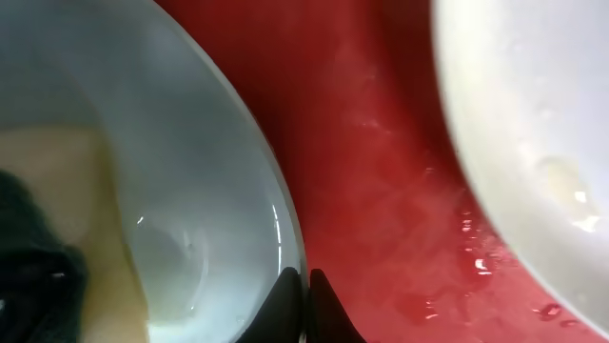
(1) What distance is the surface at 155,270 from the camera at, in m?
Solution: About 0.119 meters from the camera.
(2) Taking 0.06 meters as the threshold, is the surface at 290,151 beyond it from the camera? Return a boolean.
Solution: True
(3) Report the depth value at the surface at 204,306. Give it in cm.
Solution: 12.1 centimeters.
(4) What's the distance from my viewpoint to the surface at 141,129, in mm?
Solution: Somewhere near 102 millimeters.
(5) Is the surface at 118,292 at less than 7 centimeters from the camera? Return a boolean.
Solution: False
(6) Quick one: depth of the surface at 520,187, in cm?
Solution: 7.8 centimeters from the camera.
